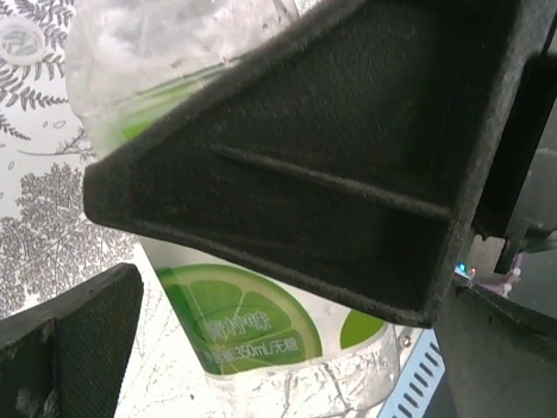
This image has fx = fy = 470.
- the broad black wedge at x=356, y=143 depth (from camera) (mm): 89
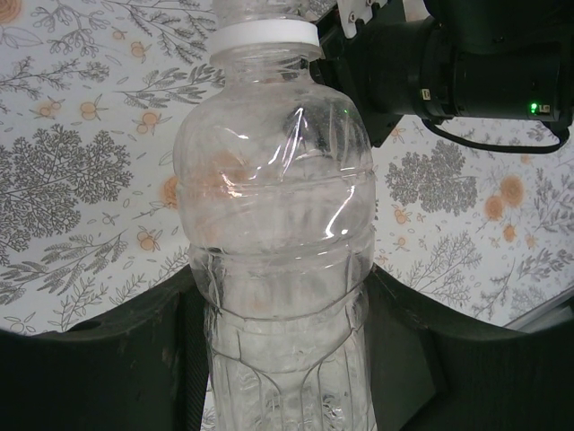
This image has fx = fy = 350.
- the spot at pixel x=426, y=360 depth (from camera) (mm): 62
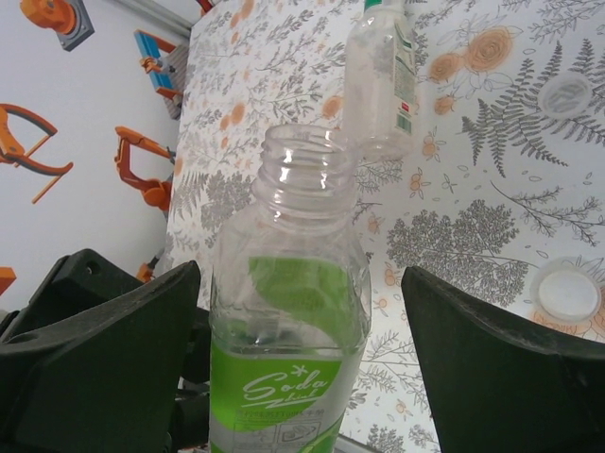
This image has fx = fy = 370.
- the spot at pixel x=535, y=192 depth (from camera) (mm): 287
